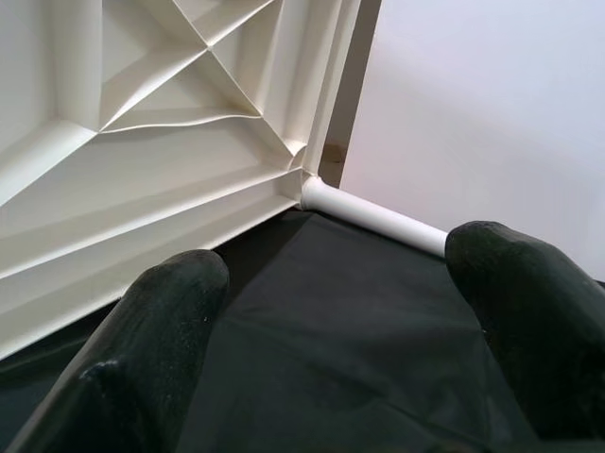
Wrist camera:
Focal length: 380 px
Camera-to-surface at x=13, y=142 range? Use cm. 16.2cm.
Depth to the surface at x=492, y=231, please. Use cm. 8.8cm.
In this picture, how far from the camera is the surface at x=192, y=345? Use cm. 7.5cm.
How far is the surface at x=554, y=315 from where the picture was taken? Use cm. 6.4cm.
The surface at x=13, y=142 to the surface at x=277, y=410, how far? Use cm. 19.3cm.
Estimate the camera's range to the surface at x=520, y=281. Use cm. 7.3cm.
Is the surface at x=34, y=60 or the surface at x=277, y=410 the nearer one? The surface at x=34, y=60.
